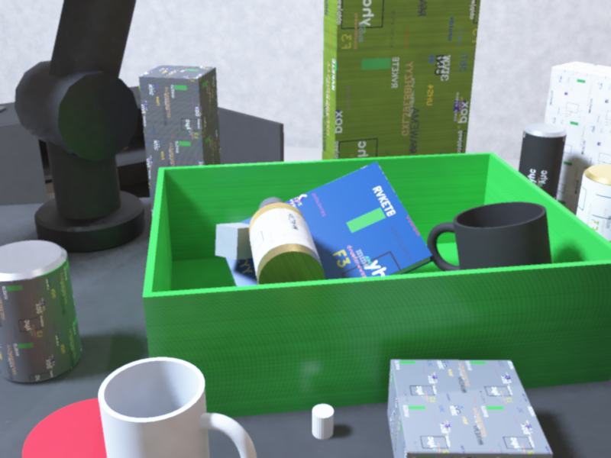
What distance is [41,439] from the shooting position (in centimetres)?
54.7

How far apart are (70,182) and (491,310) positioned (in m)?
0.54

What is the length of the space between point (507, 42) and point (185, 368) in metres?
3.67

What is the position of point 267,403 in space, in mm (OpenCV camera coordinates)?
(-31, 145, 578)

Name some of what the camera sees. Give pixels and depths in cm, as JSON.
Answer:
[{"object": "block", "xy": [233, 241], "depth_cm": 67.5}, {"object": "cap", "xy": [322, 421], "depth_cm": 54.7}]

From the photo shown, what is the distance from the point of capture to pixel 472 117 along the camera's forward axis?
3.96m

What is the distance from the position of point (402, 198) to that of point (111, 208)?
0.37 meters

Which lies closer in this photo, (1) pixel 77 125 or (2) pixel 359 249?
(2) pixel 359 249

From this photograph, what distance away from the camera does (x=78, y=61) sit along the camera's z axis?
807 mm

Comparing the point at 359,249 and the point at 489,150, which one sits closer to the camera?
the point at 359,249

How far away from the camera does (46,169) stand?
1909 millimetres

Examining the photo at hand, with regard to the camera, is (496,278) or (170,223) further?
(170,223)

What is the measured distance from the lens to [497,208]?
0.67m

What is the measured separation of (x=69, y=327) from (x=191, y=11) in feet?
12.05

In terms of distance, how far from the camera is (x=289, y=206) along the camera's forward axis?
65.6 cm

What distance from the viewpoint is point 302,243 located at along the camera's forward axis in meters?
0.59

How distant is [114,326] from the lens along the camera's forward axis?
2.320 feet

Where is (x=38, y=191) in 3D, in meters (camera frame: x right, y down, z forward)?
(-0.712, -0.099, 1.852)
